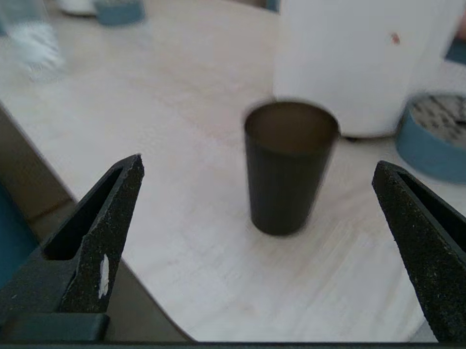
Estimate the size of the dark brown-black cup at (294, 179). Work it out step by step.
Real size ≈ 13.6 cm
Edges: (290, 100), (297, 231)
Apparent size = √((297 - 290)² + (231 - 100)²) = 131 px
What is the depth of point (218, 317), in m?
0.28
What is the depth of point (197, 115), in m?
0.53
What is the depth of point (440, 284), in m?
0.09
